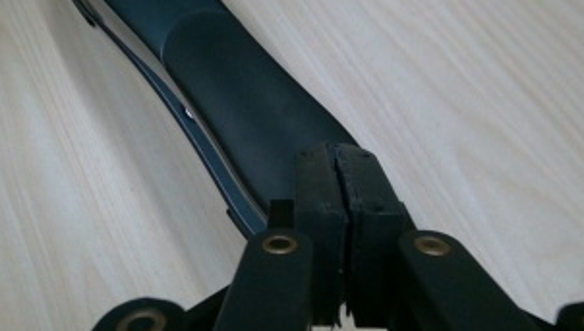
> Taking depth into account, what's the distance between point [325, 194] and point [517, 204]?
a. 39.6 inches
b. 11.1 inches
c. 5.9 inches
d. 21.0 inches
c
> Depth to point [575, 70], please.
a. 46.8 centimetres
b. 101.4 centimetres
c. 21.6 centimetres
c
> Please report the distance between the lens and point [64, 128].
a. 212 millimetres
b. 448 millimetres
a
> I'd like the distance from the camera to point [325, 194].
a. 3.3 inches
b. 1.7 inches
a
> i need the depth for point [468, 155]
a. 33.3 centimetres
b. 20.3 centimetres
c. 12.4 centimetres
b
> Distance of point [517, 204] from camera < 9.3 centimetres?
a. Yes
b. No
b
